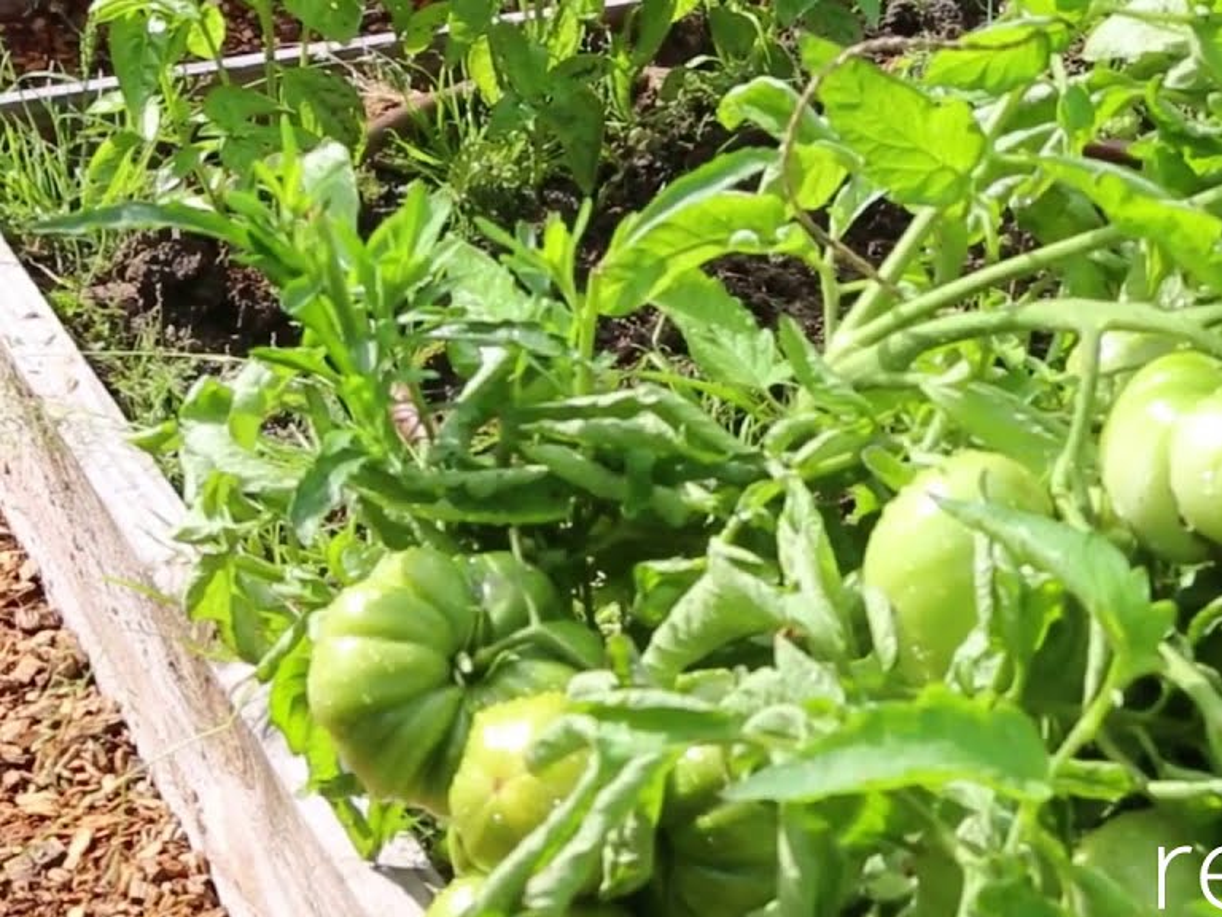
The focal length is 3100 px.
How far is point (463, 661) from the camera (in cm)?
108.9
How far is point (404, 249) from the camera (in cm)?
115.6
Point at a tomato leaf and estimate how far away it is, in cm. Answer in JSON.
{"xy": [909, 753], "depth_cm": 82.9}
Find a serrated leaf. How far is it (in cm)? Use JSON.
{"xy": [1082, 578], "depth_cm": 87.8}
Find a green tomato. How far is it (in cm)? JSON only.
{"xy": [433, 664], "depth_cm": 108.2}
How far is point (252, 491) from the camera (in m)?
1.20
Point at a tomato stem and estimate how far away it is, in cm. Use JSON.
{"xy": [1039, 261], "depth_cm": 110.1}
